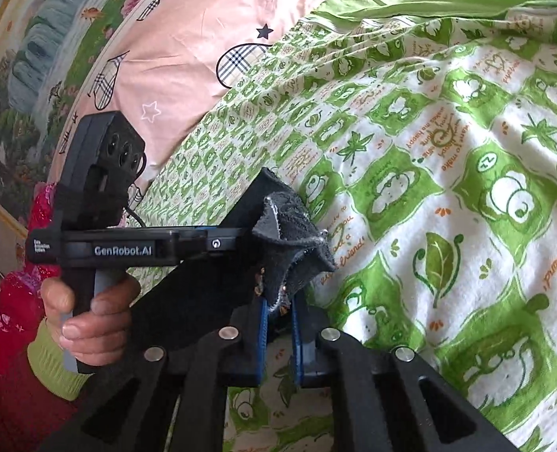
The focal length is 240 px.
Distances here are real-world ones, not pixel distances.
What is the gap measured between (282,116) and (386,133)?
20.7 centimetres

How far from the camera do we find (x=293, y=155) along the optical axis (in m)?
0.206

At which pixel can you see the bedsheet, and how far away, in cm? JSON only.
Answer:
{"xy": [457, 161], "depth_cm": 8.3}

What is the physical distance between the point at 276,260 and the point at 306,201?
0.202 feet

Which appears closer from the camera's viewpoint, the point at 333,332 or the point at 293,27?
the point at 333,332

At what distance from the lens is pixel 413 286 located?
7.5 cm

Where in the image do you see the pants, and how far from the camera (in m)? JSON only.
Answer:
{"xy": [291, 236], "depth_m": 0.114}

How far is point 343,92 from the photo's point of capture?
210 mm

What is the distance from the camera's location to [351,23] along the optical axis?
314mm

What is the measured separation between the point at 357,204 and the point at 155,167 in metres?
0.638

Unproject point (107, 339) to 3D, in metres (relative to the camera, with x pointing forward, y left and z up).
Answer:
(0.144, 0.137, -0.092)

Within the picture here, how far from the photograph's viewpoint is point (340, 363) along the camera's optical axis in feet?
0.207

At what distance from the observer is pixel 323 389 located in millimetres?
79

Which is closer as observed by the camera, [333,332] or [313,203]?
[333,332]

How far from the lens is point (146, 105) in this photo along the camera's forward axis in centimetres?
50.9

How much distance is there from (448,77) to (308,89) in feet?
0.731

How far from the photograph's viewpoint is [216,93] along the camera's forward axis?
52.9 cm

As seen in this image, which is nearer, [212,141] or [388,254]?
[388,254]

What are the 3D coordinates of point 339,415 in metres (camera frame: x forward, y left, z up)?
(0.048, -0.016, -0.050)
